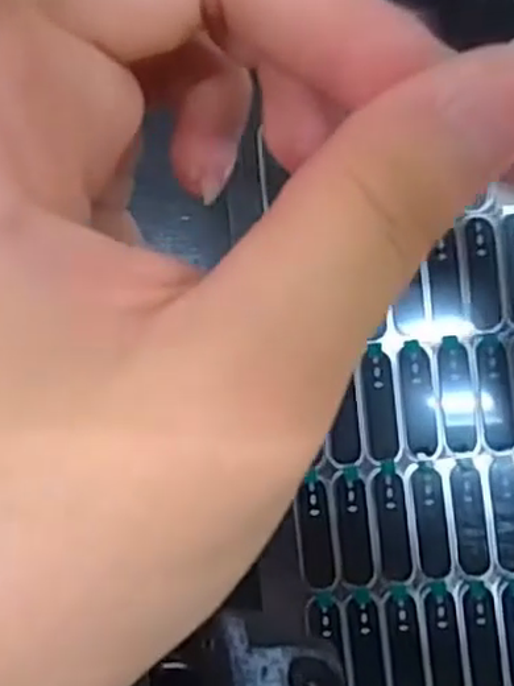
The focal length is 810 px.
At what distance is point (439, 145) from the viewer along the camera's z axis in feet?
0.28

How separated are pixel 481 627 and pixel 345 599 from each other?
1.85 inches

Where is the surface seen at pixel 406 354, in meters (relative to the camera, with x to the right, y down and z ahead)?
(0.052, 0.003, 0.282)

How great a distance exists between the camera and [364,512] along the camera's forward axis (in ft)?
0.93

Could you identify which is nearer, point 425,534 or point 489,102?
point 489,102

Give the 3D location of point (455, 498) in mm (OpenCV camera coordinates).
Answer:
(68, 53, 281)

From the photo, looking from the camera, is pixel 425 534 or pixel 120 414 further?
pixel 425 534

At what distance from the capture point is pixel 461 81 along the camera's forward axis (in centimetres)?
8.4

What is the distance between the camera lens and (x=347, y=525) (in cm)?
28.3

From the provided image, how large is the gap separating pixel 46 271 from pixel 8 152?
0.01m

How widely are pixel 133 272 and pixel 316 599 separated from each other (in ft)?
0.74

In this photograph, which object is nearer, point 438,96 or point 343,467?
point 438,96

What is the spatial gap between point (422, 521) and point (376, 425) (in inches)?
1.43

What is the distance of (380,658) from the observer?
284 mm

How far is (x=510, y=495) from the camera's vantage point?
0.28 m

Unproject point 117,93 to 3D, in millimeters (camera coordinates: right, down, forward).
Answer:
(-17, -30, 95)

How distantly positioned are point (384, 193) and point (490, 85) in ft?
0.05

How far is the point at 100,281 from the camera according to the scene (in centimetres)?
8.0

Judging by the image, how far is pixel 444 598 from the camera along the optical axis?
0.926 ft

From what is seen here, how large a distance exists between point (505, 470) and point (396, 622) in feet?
0.21

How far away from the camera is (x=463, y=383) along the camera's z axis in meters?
0.28
